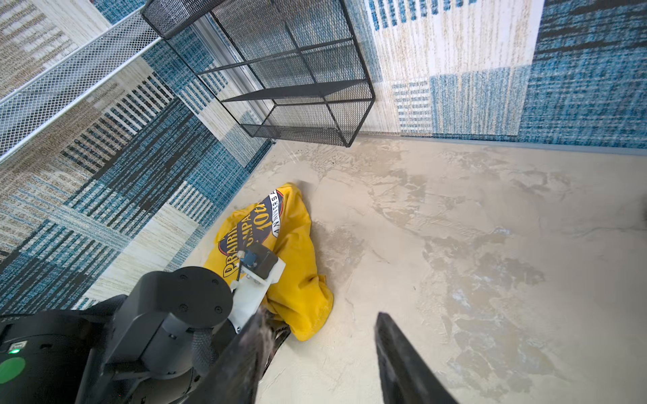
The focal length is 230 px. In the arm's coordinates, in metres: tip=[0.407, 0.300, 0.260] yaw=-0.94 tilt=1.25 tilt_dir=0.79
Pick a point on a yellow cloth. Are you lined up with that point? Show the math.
Yellow cloth: pixel (294, 251)
Going straight down, the gripper lands at: (412, 385)
Error right in the image ≈ -0.129 m
Error up in the image ≈ 0.161 m
Image right, in the arm's axes = (cos(yaw), sin(yaw)) = (cos(-0.94), sin(-0.94)) = (0.590, -0.808)
Image up, in the arm's axes = (-sin(yaw), cos(yaw)) = (0.808, 0.590)
Move = error right * image right + error up * image up = -0.129 * (0.590, -0.808) + 0.161 * (0.808, 0.590) = (0.054, 0.199) m
Target = tip + move = (0.407, 0.300) + (0.054, 0.199) = (0.461, 0.499) m
Length of the move = sqrt(0.054^2 + 0.199^2) = 0.206 m
Lined up (within 0.02 m)? 0.206 >= 0.02, so no
